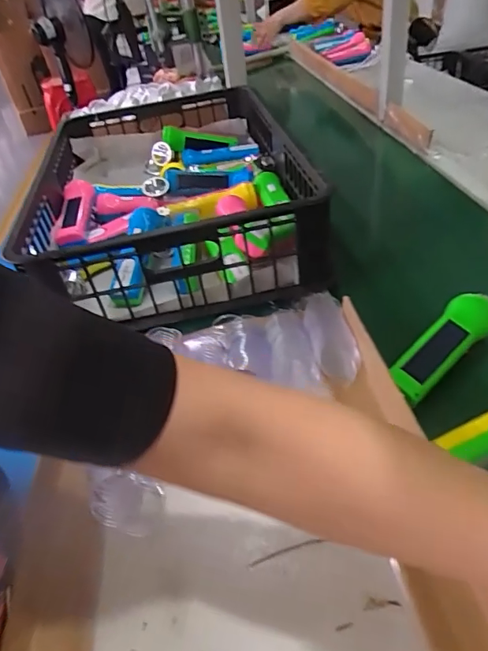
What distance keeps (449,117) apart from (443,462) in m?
1.224

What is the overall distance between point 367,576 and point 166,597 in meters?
0.154

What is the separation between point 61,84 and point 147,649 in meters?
2.289

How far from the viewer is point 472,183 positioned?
31.63 inches

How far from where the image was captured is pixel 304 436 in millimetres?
250

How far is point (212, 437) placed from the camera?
251 millimetres

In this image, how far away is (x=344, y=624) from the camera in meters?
0.333

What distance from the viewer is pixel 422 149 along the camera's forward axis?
93.1 cm

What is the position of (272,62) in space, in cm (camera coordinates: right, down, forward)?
(9.5, -88.2, 158.3)

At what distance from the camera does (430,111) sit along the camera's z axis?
123.3 cm

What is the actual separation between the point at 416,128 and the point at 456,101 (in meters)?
0.368

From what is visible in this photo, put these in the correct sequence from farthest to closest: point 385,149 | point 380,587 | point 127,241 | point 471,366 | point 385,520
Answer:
point 385,149
point 471,366
point 127,241
point 380,587
point 385,520

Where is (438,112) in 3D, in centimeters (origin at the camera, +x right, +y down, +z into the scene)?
(50.7, -55.5, 122.3)

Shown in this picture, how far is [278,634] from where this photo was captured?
0.338 metres

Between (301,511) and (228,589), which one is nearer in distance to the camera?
(301,511)

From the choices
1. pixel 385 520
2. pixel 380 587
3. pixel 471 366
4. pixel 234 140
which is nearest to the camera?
pixel 385 520

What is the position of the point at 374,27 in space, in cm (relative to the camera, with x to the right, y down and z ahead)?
(50.1, -114.3, 180.1)

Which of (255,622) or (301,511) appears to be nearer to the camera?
(301,511)

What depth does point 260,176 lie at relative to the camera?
770 millimetres

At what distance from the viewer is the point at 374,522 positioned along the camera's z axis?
23.8cm

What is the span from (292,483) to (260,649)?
16.9cm

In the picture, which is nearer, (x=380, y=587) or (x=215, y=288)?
(x=380, y=587)
